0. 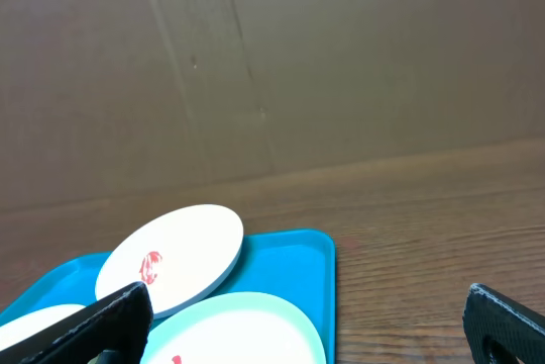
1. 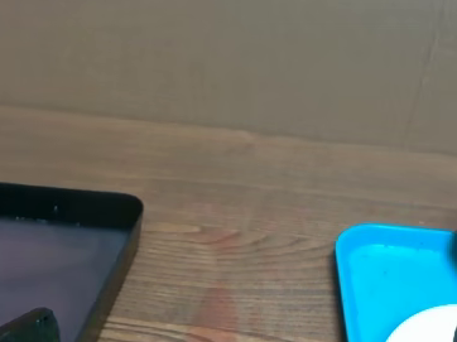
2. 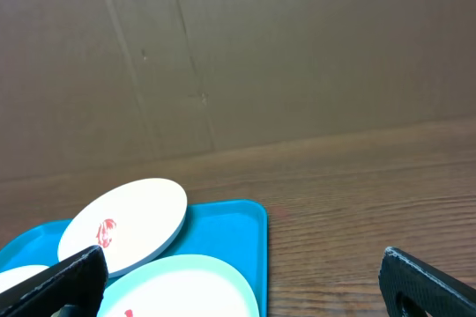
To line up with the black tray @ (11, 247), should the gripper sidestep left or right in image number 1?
left
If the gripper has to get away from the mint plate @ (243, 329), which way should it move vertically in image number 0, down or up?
up
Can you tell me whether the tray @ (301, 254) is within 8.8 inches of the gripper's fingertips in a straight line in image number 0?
no
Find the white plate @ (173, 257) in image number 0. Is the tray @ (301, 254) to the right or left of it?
right
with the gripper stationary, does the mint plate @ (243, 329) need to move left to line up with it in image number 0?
no
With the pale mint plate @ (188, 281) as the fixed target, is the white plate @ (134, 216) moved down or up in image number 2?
down
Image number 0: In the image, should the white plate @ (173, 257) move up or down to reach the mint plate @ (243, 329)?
down
